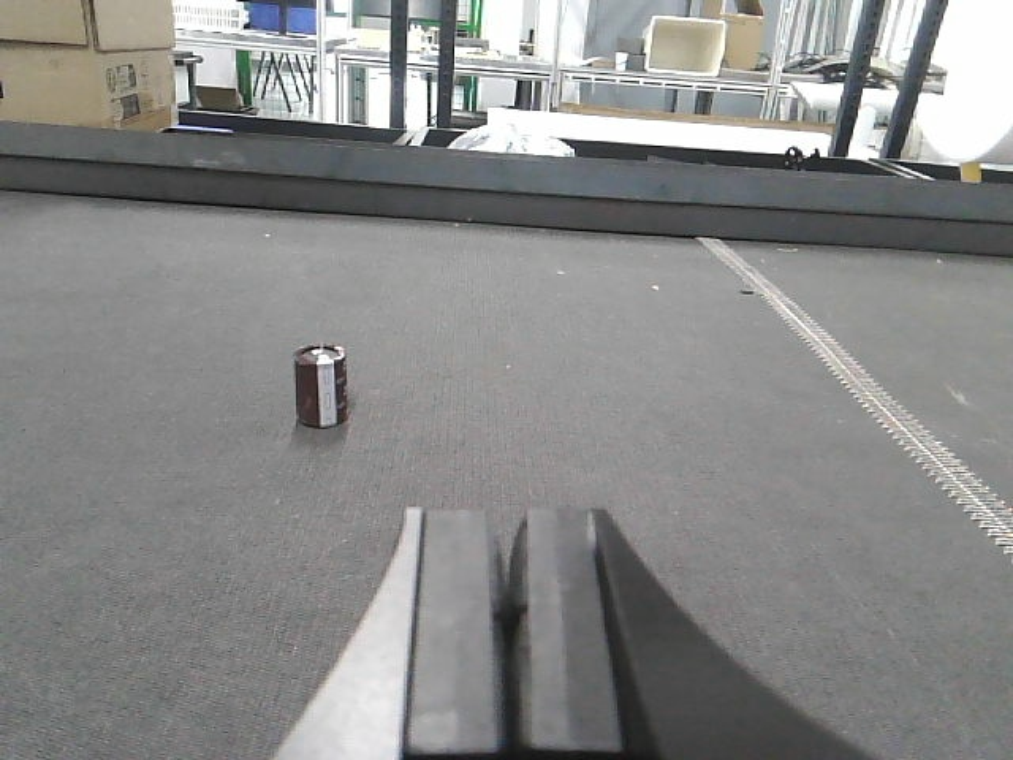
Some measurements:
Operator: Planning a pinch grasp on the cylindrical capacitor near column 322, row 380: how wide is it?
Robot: 2.8 cm
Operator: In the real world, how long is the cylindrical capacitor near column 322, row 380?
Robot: 4.9 cm
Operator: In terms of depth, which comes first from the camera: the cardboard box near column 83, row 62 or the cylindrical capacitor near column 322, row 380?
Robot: the cylindrical capacitor
